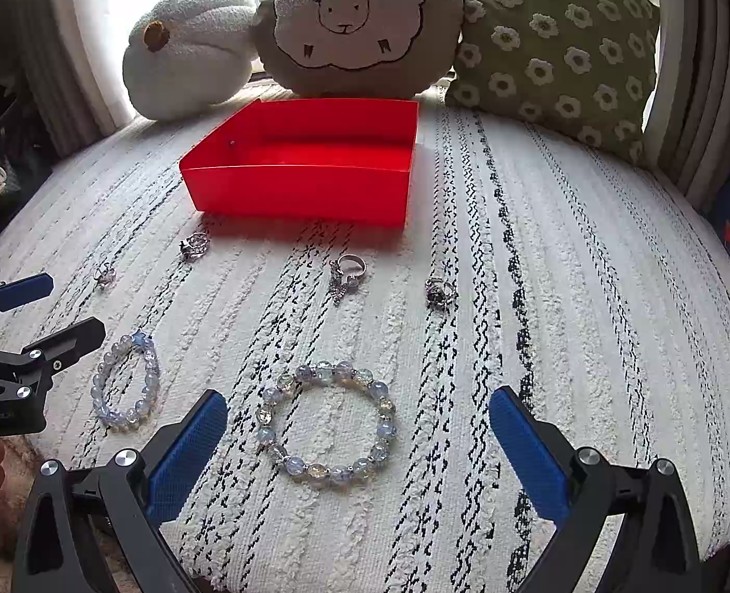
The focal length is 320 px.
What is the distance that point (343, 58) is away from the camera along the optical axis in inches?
15.56

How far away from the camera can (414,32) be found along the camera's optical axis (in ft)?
1.164

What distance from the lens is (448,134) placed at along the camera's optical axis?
1.242 ft

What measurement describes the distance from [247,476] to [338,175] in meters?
0.205

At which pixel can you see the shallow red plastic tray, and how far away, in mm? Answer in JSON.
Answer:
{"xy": [301, 196], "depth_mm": 244}

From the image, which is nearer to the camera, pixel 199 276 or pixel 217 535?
pixel 217 535

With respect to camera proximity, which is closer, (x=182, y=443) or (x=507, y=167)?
(x=182, y=443)

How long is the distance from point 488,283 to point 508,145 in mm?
266

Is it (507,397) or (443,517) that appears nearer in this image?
(507,397)

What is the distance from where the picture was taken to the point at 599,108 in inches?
13.40

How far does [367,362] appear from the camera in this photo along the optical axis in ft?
0.603

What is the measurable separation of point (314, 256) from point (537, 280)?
172 millimetres

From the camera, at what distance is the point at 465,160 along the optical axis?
332 mm

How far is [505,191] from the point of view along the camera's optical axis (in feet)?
0.963

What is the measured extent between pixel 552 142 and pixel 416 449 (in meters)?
0.478

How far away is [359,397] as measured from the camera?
0.560ft

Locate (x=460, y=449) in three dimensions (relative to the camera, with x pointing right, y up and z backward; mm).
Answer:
(50, -80, -149)

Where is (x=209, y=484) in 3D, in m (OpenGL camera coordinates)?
(-0.082, -0.101, -0.136)
